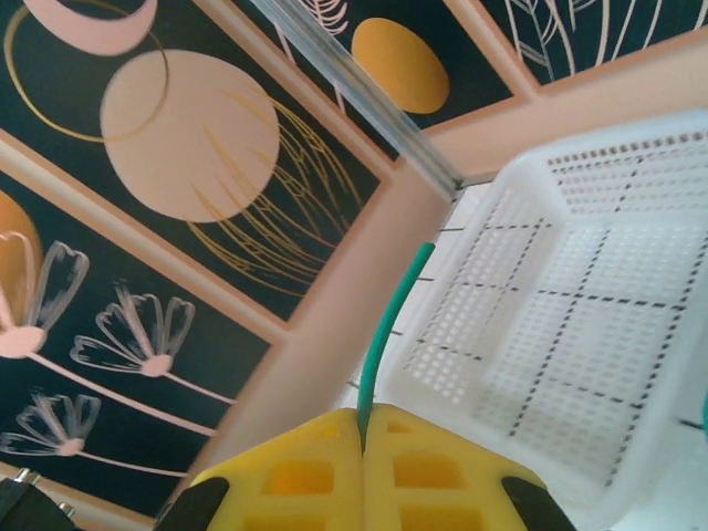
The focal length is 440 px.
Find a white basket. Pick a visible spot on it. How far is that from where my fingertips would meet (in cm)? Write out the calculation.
Where the fingertips would meet: pixel (363, 431), depth ≈ 9.3 cm
White basket: pixel (549, 349), depth ≈ 45.4 cm
Forward = object depth - fingertip depth = 45.4 - 9.3 = 36.1 cm
Right of the fingertips ≈ 20.2 cm
Down from the fingertips ≈ 4.8 cm
Distance = √(forward² + right² + down²) = √(36.1² + 20.2² + 4.8²) = 41.6 cm
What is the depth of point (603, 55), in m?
0.483
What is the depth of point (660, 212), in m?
0.437
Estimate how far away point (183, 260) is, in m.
0.647
